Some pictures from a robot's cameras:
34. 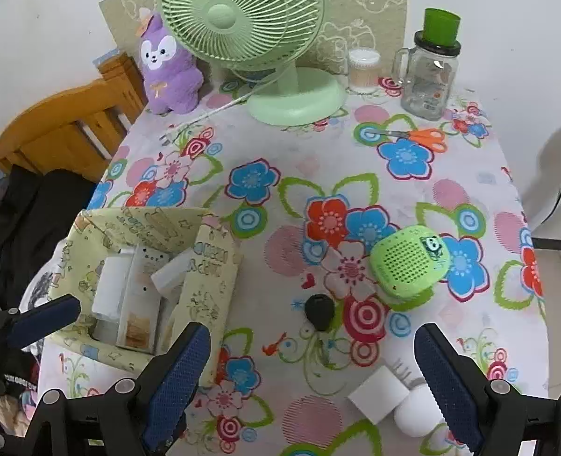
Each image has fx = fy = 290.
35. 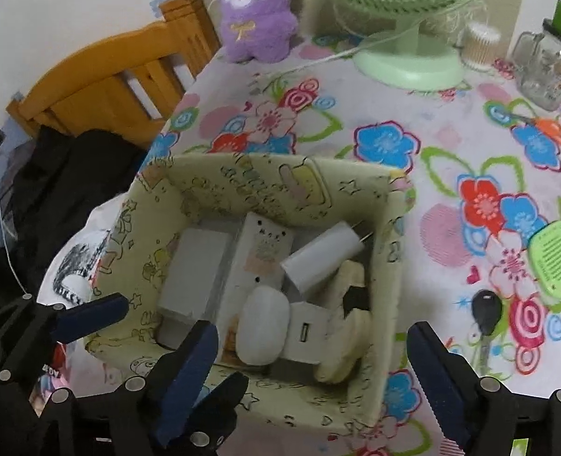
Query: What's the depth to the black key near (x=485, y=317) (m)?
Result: 0.190
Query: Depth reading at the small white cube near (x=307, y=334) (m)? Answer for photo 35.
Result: 0.175
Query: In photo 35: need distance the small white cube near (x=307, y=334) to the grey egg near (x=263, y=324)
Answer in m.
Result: 0.029
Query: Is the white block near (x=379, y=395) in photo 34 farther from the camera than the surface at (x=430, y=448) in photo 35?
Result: yes
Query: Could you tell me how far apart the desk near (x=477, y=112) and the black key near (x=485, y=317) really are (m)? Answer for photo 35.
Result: 0.268
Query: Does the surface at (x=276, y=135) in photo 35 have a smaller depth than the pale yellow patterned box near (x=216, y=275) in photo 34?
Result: no
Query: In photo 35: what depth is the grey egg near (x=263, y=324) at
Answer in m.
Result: 0.175
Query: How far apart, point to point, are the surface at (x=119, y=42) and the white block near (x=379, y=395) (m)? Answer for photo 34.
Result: 0.776
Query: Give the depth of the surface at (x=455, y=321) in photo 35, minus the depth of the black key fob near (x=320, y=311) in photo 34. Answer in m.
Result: -0.088
